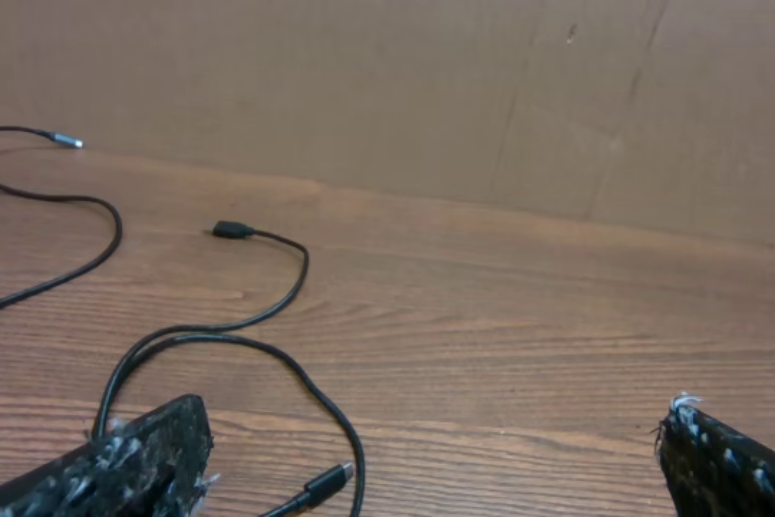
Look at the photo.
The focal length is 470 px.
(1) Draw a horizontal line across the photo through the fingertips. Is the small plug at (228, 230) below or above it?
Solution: above
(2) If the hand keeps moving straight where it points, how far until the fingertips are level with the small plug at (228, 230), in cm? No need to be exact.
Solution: around 34 cm
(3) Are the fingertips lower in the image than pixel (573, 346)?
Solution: yes
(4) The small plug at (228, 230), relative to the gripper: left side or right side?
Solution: left
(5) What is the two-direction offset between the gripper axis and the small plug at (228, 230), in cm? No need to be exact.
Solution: left: 21 cm / down: 10 cm
